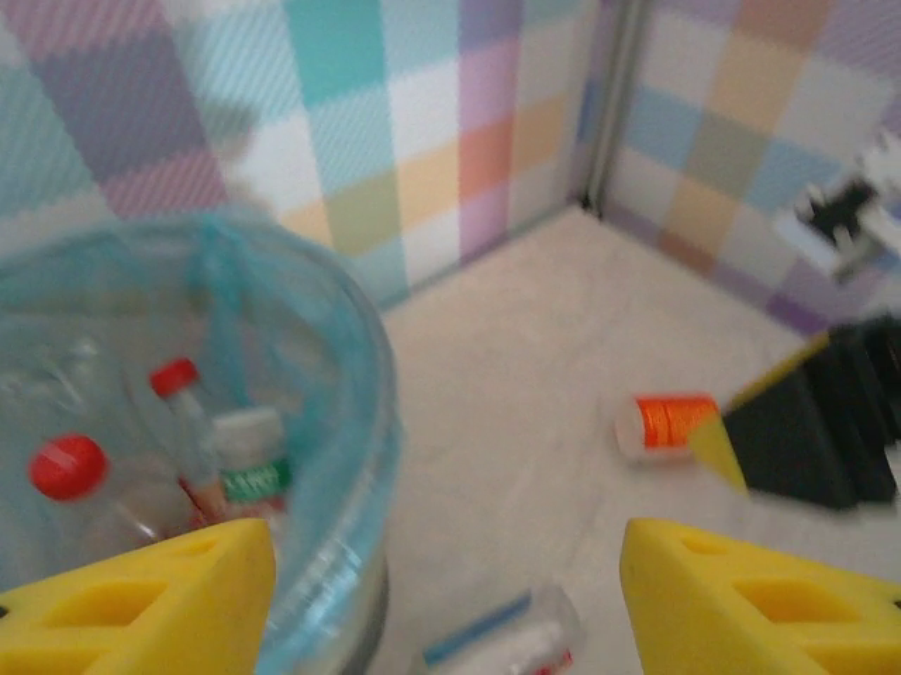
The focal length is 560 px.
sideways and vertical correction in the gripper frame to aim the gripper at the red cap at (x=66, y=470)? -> left 7.0 in, then down 3.8 in
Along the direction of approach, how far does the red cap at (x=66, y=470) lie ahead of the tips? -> around 5.4 in
